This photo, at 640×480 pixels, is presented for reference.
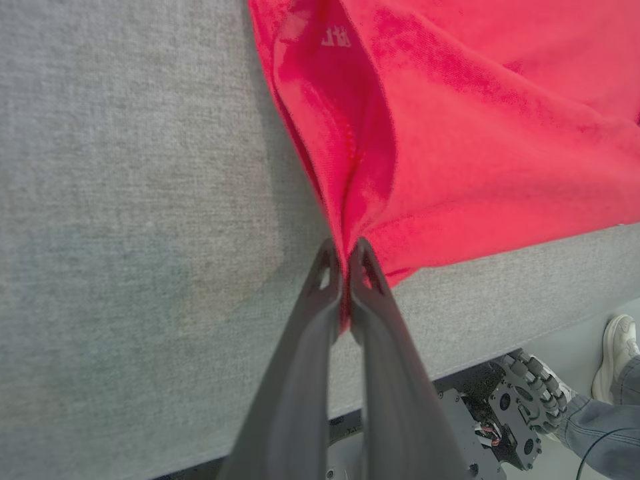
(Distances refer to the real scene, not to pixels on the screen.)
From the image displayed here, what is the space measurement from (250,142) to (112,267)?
0.185ft

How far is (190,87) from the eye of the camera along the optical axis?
0.100 m

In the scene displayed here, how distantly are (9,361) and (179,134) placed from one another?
3.12 inches

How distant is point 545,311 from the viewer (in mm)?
199

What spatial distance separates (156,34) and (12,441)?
126mm

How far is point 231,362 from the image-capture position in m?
0.117

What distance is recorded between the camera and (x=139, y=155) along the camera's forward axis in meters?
0.097

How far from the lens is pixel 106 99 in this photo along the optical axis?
0.092 metres

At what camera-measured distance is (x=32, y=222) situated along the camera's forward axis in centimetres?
8.8

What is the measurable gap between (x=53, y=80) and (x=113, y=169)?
2.7cm

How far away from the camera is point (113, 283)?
98mm

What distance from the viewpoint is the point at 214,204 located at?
0.107m

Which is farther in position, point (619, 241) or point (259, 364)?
point (619, 241)

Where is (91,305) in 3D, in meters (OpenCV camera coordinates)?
(-0.066, 0.019, 0.097)

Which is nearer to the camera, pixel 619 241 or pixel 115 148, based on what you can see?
pixel 115 148

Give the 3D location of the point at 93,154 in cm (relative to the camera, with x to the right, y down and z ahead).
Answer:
(-6.3, -2.4, 9.2)

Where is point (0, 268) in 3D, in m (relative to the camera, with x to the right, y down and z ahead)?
(-0.084, 0.008, 0.087)

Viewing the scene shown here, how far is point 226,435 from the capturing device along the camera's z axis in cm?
12.0

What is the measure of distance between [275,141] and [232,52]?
0.031 m

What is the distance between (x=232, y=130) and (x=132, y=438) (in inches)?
4.15

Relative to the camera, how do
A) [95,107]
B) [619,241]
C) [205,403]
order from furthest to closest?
[619,241] > [205,403] > [95,107]

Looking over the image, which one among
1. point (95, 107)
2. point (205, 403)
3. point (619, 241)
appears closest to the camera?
point (95, 107)

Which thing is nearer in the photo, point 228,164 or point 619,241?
point 228,164
